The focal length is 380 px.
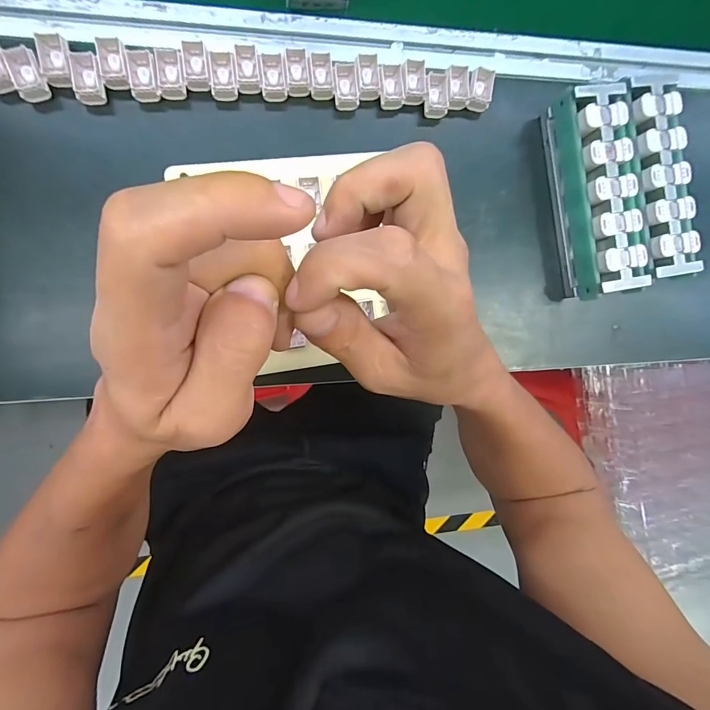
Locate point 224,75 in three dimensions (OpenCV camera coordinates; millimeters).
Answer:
(-115, -246, 320)

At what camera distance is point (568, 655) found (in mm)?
206

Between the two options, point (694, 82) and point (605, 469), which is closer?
point (694, 82)

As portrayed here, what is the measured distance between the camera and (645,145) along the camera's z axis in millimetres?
357

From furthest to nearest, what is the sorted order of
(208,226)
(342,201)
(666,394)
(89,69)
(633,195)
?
(666,394) > (633,195) > (89,69) > (342,201) > (208,226)

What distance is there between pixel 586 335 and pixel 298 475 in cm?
33.8

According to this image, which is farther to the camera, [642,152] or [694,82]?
[694,82]

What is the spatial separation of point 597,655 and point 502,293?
28.8cm

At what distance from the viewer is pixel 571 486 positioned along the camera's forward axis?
0.309 m

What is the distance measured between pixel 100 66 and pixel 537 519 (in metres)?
0.505

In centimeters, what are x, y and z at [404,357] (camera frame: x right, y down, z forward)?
(2.2, 0.1, 16.7)

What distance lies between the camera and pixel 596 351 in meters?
0.407

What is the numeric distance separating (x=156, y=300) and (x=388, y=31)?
397 millimetres

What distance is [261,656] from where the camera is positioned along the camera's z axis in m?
0.219

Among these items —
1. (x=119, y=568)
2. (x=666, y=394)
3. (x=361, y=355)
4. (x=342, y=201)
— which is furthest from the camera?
(x=666, y=394)

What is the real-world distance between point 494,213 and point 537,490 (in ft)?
0.854

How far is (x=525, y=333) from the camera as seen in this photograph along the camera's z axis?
0.392 meters

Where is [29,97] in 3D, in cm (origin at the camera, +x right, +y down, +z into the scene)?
(-26.4, -20.9, 29.1)

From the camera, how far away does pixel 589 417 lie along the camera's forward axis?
67.5cm

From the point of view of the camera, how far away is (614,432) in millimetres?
629

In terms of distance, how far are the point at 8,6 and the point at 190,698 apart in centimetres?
51.0

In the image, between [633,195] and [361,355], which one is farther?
[633,195]

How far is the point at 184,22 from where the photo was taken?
12.54 inches
